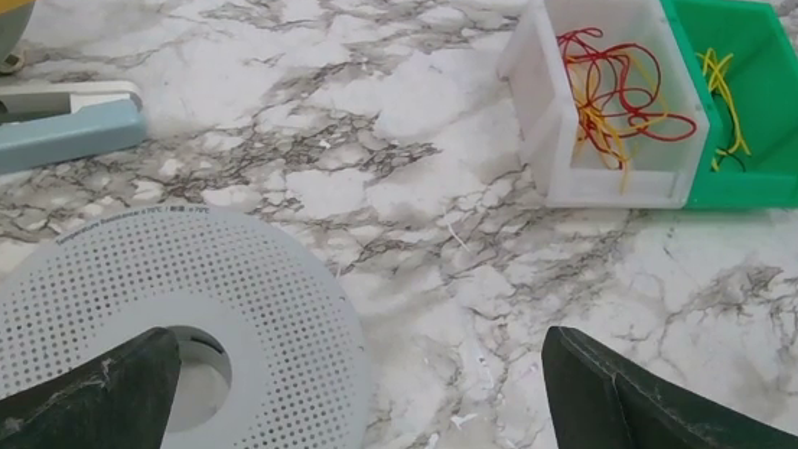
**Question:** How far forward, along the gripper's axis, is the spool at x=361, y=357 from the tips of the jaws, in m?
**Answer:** 0.097 metres along the approach axis.

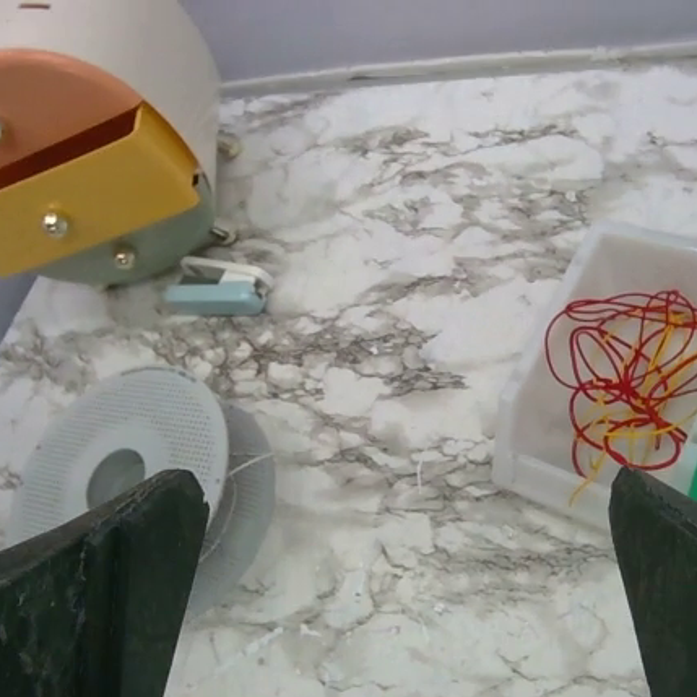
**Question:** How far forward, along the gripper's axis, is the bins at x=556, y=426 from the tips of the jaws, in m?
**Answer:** 0.216 metres along the approach axis.

